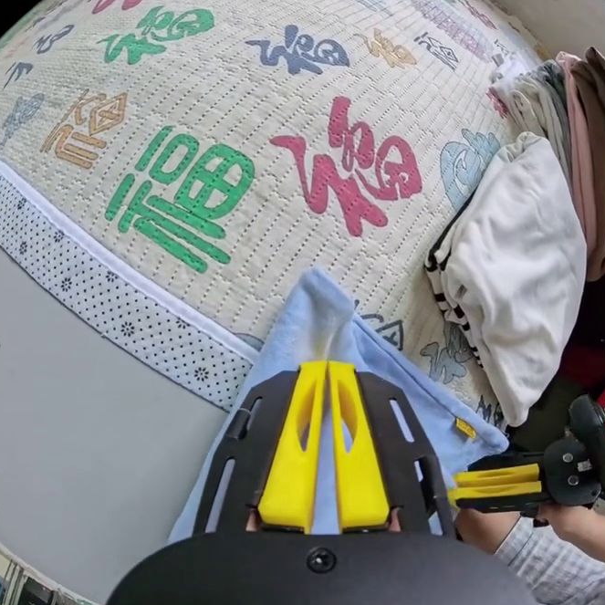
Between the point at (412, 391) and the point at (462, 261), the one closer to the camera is the point at (462, 261).
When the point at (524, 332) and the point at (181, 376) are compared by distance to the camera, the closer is the point at (181, 376).
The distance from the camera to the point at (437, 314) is two hundred twenty-eight millimetres.
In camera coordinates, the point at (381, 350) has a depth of two hundred one millimetres.
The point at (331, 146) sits one hundred ninety-one millimetres from the camera.
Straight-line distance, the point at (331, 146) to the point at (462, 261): one hundred thirty-four millimetres.
